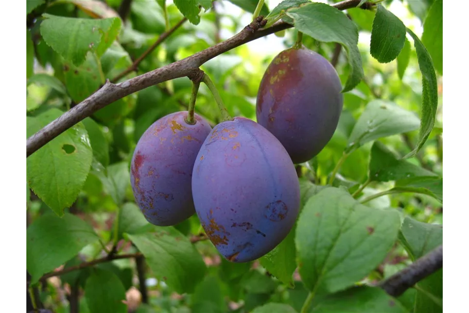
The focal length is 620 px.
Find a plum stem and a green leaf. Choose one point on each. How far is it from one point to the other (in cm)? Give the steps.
Plum stem: pixel (216, 97), depth: about 21.7 cm
Green leaf: pixel (426, 93), depth: about 20.6 cm
Gap in the image plane: about 6.9 cm
Depth gap = 21.7 - 20.6 = 1.1 cm
Straight-line distance = sqrt(gap in the image plane^2 + depth gap^2) = sqrt(6.9^2 + 1.1^2) = 7.0 cm
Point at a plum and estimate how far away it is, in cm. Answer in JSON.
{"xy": [244, 190], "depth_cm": 19.2}
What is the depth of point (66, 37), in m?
0.259
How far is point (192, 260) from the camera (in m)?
0.277
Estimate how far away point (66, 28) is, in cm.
26.2
